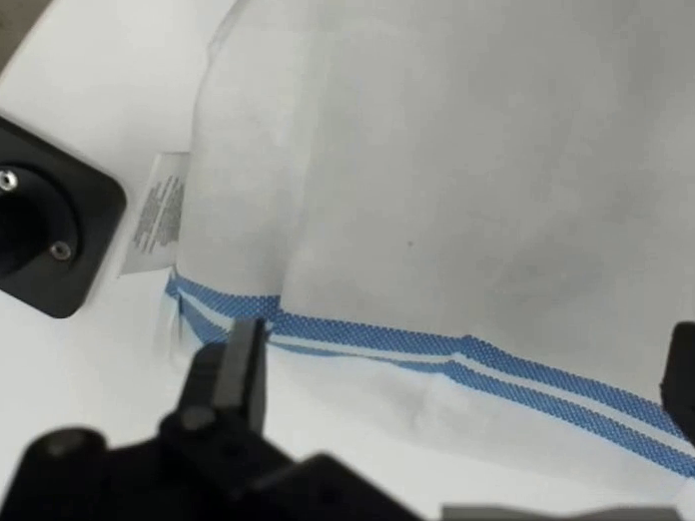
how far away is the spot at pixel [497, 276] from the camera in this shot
10.9 inches

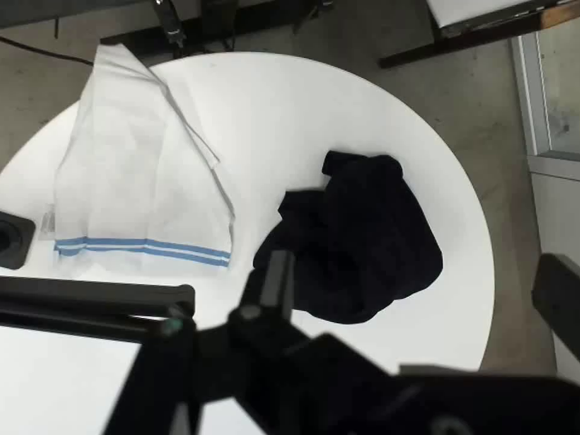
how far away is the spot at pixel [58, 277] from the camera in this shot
27.5 inches

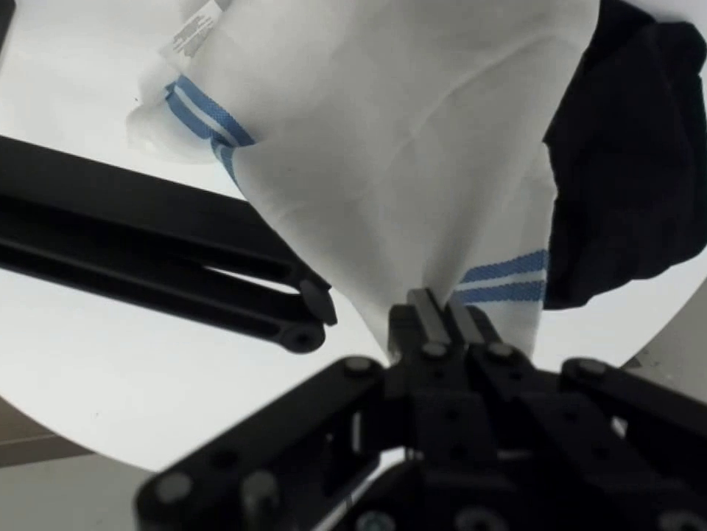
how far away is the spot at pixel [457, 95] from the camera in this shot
6.9 inches

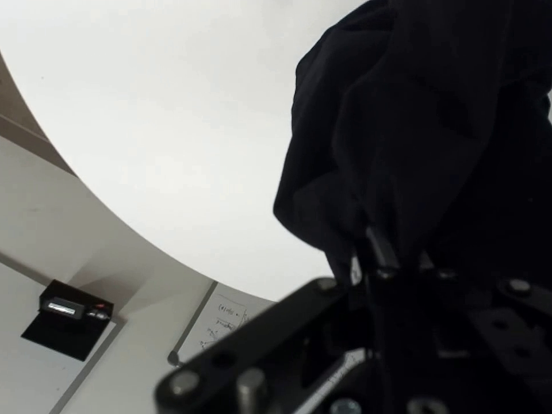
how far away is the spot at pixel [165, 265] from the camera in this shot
69.0 inches

